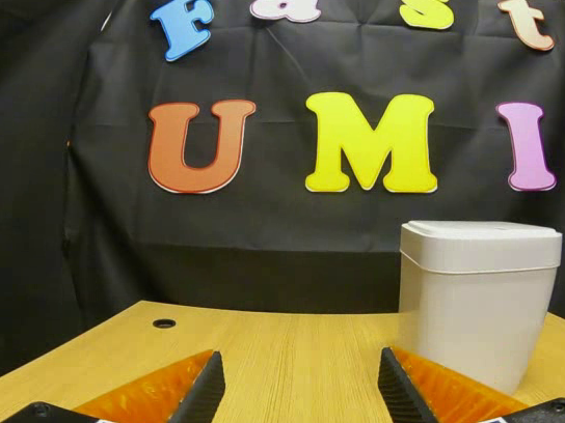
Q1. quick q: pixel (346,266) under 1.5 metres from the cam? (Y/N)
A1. Y

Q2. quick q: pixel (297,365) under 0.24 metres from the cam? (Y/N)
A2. N

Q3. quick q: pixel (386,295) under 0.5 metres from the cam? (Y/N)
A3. N

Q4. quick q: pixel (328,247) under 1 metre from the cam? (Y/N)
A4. Y

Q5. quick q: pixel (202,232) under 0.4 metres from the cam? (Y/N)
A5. N

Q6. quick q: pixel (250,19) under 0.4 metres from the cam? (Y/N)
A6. N

